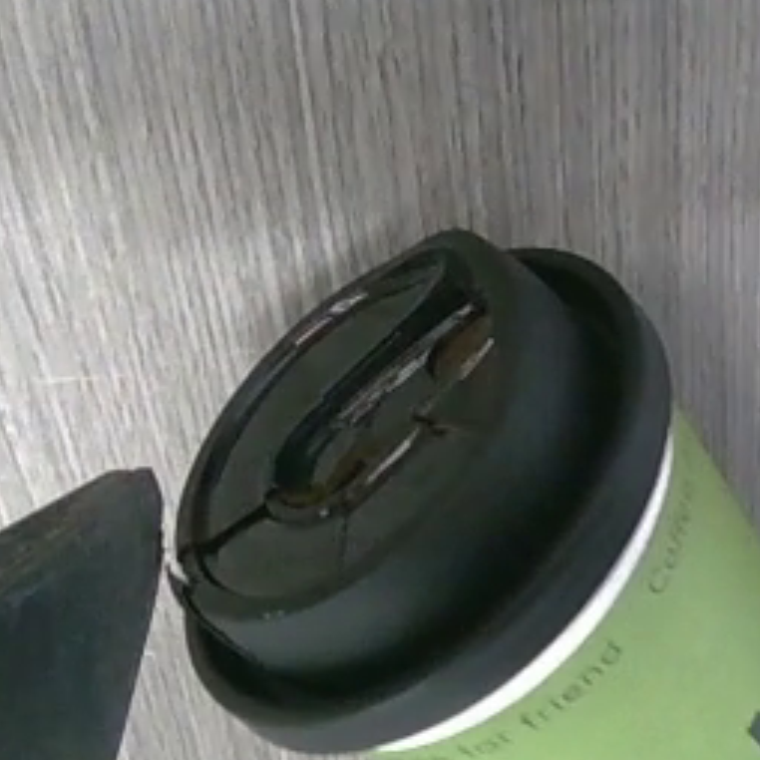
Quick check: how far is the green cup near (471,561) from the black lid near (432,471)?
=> ~13 millimetres
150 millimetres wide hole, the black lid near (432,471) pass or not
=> yes
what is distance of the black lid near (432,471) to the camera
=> ~153 millimetres
